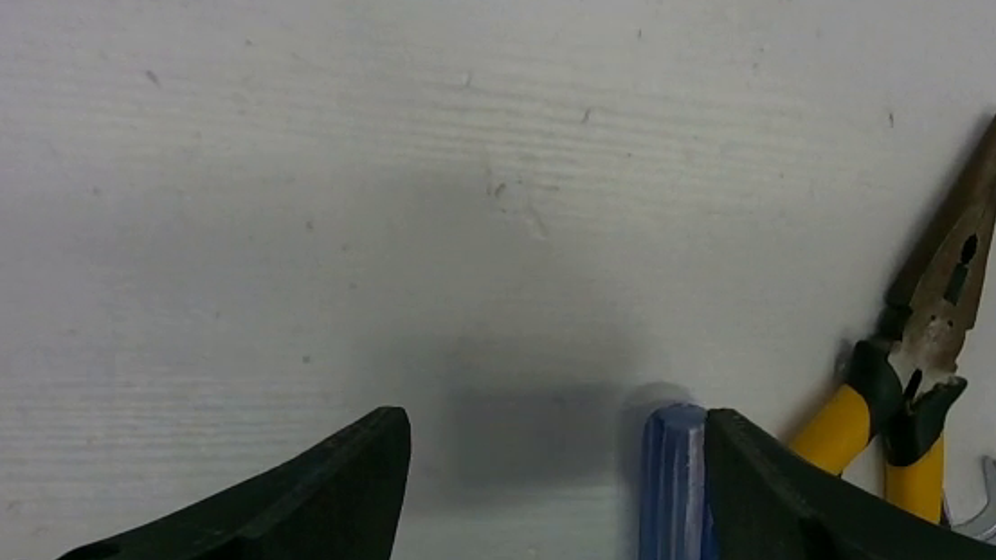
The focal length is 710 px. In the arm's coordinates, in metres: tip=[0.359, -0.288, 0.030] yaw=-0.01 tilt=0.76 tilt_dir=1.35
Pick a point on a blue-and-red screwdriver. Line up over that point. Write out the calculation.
Blue-and-red screwdriver: at (670, 519)
Where the gripper would land: (538, 397)
Offset right in the image ≈ 0.031 m
Offset up in the image ≈ -0.030 m
Image right, in the arm's axes = (cos(yaw), sin(yaw)) = (cos(-0.01), sin(-0.01)) = (1.000, -0.010)
Image up, in the arm's axes = (-sin(yaw), cos(yaw)) = (0.010, 1.000)
Move = offset right × image right + offset up × image up = 0.031 × (1.000, -0.010) + (-0.030) × (0.010, 1.000) = (0.031, -0.030) m
New position = tip + move = (0.359, -0.288) + (0.031, -0.030) = (0.390, -0.318) m
Distance to move = √(0.031² + (-0.030)²) = 0.043 m
Lined up to begin with (within 0.02 m)? 0.043 ≥ 0.02, so no
